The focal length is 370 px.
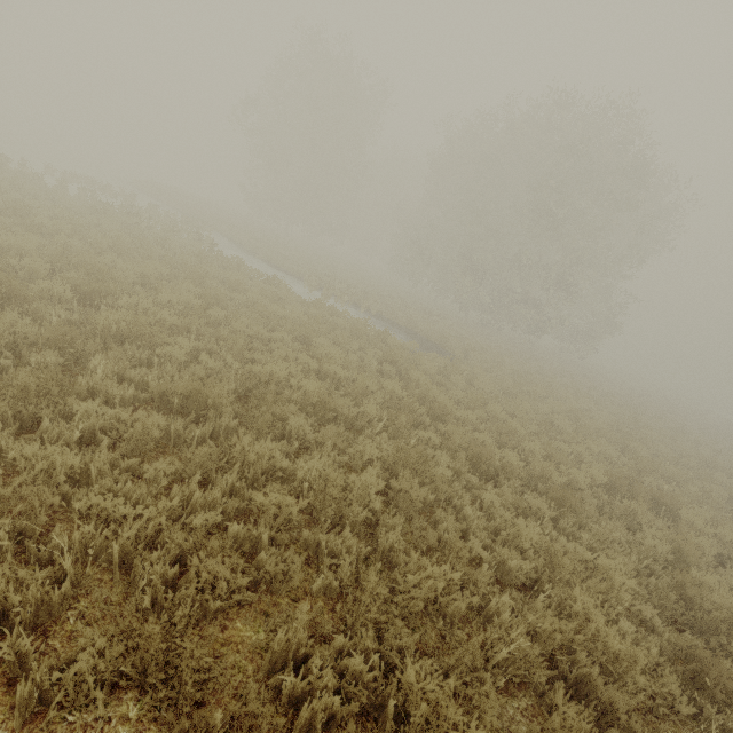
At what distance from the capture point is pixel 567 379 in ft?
68.2

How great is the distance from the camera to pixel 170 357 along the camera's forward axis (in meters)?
6.16

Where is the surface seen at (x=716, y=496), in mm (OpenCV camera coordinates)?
(9584, 3561, 10039)

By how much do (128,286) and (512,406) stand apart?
1083 cm

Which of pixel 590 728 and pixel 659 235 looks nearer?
pixel 590 728

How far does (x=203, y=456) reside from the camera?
4.23m

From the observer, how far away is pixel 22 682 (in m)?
2.11

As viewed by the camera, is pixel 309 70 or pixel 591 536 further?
pixel 309 70

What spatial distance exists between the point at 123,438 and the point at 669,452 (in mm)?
18028

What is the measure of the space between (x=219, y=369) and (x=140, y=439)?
238 cm

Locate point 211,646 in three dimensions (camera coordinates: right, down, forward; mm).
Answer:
(-1230, 2219, 2904)

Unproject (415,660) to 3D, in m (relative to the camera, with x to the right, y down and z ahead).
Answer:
(0.42, 2.53, 3.15)

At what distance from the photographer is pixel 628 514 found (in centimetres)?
763

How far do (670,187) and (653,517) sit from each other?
32.8 metres

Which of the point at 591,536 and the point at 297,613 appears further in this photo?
the point at 591,536

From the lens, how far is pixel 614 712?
335cm

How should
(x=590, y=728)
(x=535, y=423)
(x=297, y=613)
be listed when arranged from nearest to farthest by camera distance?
(x=297, y=613)
(x=590, y=728)
(x=535, y=423)

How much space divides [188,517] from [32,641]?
53.9 inches

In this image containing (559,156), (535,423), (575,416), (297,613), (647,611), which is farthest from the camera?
(559,156)

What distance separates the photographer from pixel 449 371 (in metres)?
12.7

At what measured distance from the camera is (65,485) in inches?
136

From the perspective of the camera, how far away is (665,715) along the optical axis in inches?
155
